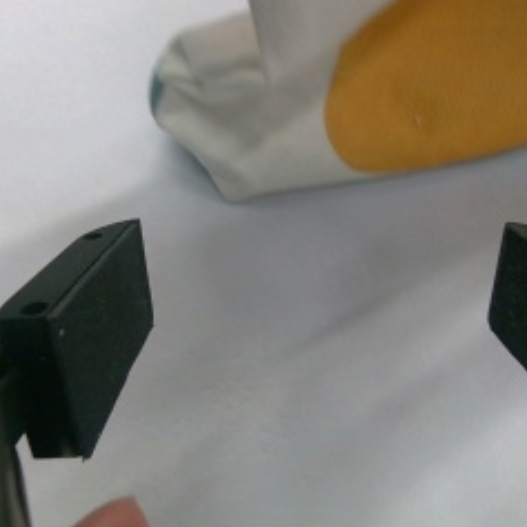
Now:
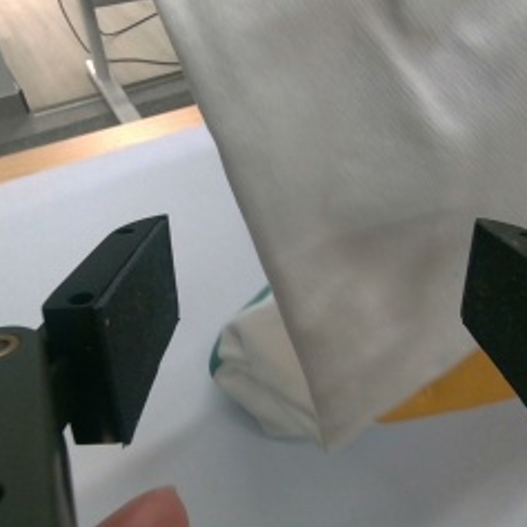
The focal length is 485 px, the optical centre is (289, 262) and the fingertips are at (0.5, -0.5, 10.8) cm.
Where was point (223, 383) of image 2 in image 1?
[169, 123]
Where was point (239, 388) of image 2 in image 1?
[187, 129]
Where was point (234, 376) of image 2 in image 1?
[179, 113]
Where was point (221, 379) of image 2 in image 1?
[165, 118]
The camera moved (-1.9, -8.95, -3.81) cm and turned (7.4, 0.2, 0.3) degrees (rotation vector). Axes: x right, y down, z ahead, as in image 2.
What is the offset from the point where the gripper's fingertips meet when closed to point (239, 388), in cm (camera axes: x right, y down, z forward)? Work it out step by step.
Match in image 1: (187, 129)
Lens distortion: small
Without the rotation = (187, 129) rotated by (-7.4, -0.2, -0.3) degrees = (187, 195)
Parallax in y = 195 − 388 = -193 px
Pixels from centre = 195 − 262 = -67 px
Depth = (focal length × move down − pixels from centre × move ahead) ÷ parallax = (485 × (-8.95) − (-67) × (-3.81)) ÷ (-193) = (-4340.75 − 255.27) ÷ (-193) = -4596.02 ÷ (-193) = 23.8 cm
Right of the camera = (x − centre x) × depth ÷ focal length = (239 − 289) × 23.8 ÷ 485 = -2.5 cm
Down from the camera = (y − centre y) × depth ÷ focal length = (388 − 262) × 23.8 ÷ 485 = 6.2 cm
From the fingertips = (right, down, depth) − fingertips = (-2.5, 6.2, 23.8) − (0.5, -0.5, 10.8) = (-3.0, 6.7, 13.0) cm
Between the fingers? no
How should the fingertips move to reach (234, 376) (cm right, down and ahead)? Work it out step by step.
Match in image 1: (179, 113)
Lens distortion: small
Without the rotation = (179, 113) rotated by (-7.4, -0.2, -0.3) degrees = (180, 180)
Parallax in y = 180 − 376 = -196 px
Pixels from centre = 180 − 262 = -82 px
Depth = (focal length × move down − pixels from centre × move ahead) ÷ parallax = (485 × (-8.95) − (-82) × (-3.81)) ÷ (-196) = (-4340.75 − 312.42) ÷ (-196) = -4653.17 ÷ (-196) = 23.7 cm
Right of the camera = (x − centre x) × depth ÷ focal length = (234 − 289) × 23.7 ÷ 485 = -2.7 cm
Down from the camera = (y − centre y) × depth ÷ focal length = (376 − 262) × 23.7 ÷ 485 = 5.6 cm
From the fingertips = (right, down, depth) − fingertips = (-2.7, 5.6, 23.7) − (0.5, -0.5, 10.8) = (-3.2, 6.1, 12.9) cm
Between the fingers? no
